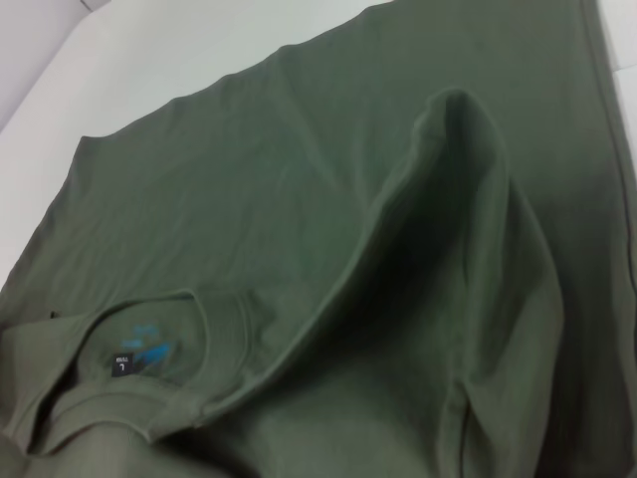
Which has more distance from the camera: the point at (x=340, y=50) or the tag located at (x=120, y=365)? Answer in a sentence.
Answer:
The point at (x=340, y=50), it's more distant.
Which has more distance from the camera: the point at (x=81, y=413) or the point at (x=621, y=169)? Answer in a sentence.
Answer:
The point at (x=81, y=413), it's more distant.
Which has more distance from the camera: the point at (x=247, y=436) or the point at (x=170, y=327)? Answer in a sentence.
Answer:
The point at (x=170, y=327), it's more distant.
Which has more distance from the camera: the point at (x=148, y=339) or the point at (x=310, y=409)? Answer in a sentence.
Answer:
The point at (x=148, y=339), it's more distant.
How far is the tag located at (x=120, y=365) located from the point at (x=148, y=339)? Tell me briefly.
Answer:
About 2.4 cm apart.
